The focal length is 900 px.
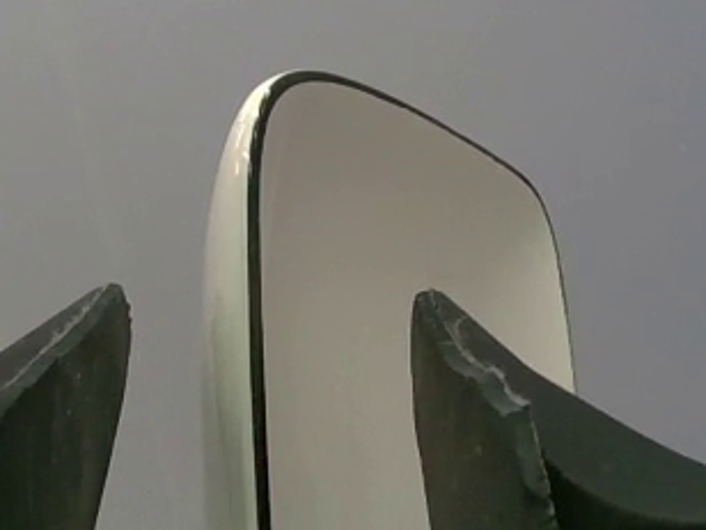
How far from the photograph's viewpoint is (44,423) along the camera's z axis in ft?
0.345

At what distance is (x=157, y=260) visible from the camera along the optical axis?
52.5 cm

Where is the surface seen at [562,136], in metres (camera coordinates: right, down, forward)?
(0.094, -0.058, 0.407)

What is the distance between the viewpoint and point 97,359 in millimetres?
130

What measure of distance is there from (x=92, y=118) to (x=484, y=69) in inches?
9.27

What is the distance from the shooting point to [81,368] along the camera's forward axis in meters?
0.121

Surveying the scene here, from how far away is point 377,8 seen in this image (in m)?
0.427

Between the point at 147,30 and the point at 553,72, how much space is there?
0.222 m

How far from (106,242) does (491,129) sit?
9.76 inches

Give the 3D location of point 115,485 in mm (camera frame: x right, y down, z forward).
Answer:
(-157, 144, 592)

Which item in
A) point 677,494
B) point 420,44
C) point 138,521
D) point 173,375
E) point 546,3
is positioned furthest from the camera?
point 138,521

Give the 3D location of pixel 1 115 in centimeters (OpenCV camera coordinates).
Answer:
(-21.9, -9.3, 54.1)

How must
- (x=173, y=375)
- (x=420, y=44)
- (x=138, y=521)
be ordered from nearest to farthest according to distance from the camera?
1. (x=420, y=44)
2. (x=173, y=375)
3. (x=138, y=521)

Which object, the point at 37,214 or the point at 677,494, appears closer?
the point at 677,494

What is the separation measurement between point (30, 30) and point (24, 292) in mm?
170

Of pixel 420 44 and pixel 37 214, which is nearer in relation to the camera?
pixel 420 44

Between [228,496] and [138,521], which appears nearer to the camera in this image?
[228,496]

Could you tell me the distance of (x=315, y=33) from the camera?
17.46 inches

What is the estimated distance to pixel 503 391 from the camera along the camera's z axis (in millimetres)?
102

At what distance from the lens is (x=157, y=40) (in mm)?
482

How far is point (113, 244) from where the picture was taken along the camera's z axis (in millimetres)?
535

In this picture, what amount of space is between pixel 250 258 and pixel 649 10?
0.296 m

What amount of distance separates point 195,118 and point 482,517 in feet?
1.362
